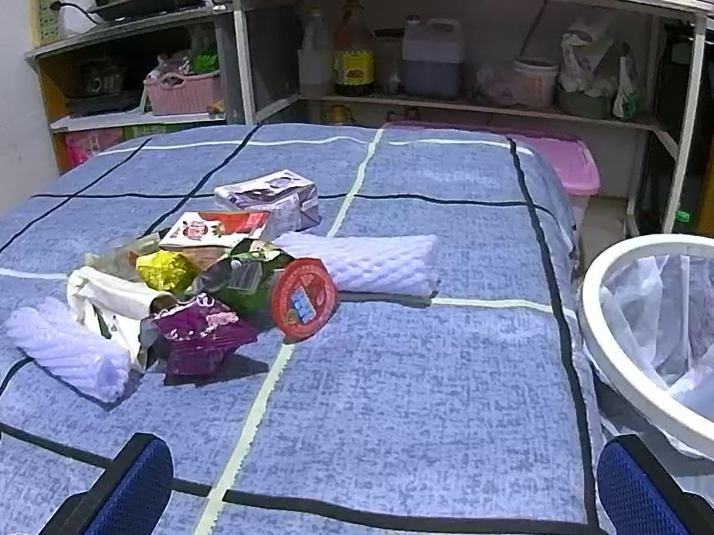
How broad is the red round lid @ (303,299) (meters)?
0.043 m
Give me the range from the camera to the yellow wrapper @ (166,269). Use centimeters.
29.9 cm
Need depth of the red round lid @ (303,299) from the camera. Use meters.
0.291 m
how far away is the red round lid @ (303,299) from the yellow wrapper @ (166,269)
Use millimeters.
92 mm
